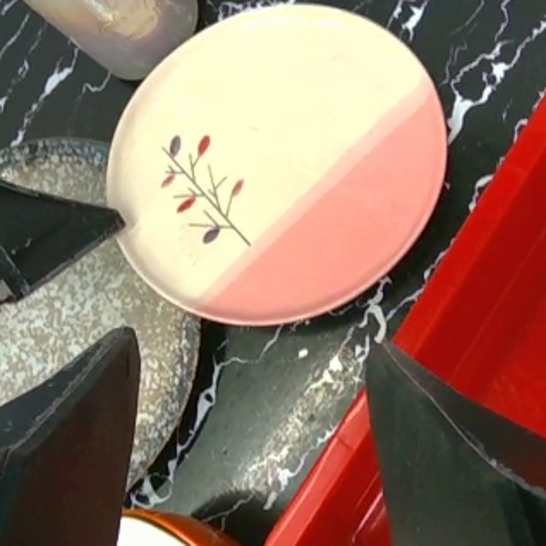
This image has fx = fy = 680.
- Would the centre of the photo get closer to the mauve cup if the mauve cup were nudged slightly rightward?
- yes
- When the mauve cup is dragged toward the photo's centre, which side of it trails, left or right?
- left
